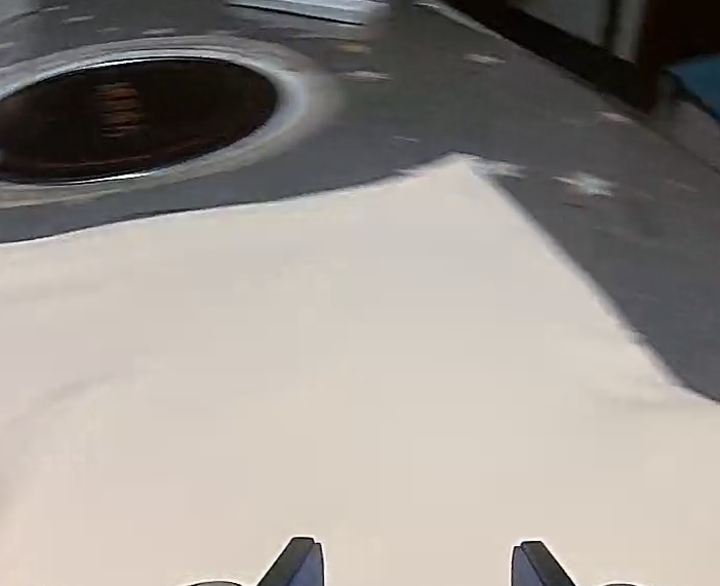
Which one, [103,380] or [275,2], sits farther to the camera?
[275,2]

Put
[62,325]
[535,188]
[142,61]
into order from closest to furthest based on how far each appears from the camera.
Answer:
[62,325]
[535,188]
[142,61]

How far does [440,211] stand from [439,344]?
94mm

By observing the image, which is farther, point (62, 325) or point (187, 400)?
point (62, 325)

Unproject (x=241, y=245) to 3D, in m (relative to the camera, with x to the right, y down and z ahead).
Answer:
(-0.051, -0.021, 0.327)

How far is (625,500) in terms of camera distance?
0.211 m

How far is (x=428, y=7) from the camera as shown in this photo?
0.754 m

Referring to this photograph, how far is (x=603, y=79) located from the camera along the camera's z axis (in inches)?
102.79

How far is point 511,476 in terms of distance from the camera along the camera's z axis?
22.2 centimetres

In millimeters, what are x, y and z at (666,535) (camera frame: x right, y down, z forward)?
(88, 69, 199)

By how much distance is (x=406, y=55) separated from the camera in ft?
1.974

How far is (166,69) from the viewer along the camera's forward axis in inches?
22.50

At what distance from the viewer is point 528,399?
252 mm

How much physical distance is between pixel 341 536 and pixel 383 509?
16 millimetres

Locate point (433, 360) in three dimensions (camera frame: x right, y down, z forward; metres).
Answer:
(0.026, 0.024, 0.269)

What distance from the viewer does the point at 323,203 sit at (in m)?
0.360

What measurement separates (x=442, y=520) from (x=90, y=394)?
4.95 inches

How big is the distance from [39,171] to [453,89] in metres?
0.290

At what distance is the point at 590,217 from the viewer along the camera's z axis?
382mm

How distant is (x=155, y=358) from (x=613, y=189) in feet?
0.893

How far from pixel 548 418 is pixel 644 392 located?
39 mm

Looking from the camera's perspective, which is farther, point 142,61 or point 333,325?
point 142,61

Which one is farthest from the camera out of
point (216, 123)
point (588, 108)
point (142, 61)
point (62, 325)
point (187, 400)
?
point (142, 61)
